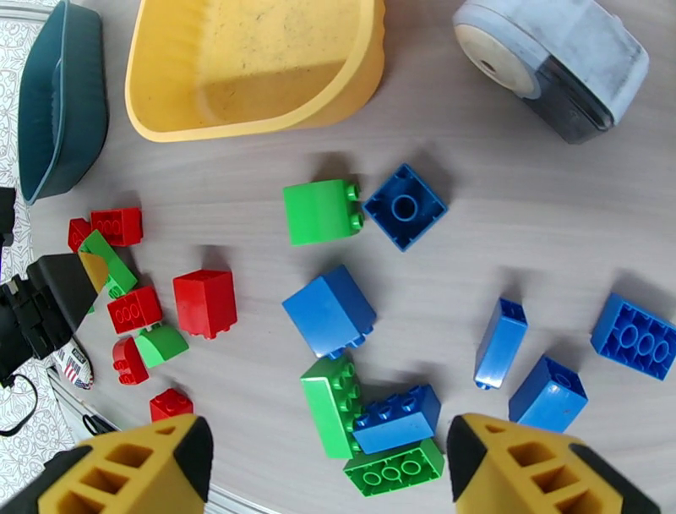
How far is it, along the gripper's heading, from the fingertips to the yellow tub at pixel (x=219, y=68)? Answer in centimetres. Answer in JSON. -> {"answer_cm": 19.7}
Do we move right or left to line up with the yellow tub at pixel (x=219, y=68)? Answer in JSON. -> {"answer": "left"}
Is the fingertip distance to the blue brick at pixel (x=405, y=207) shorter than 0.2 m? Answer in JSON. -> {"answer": true}
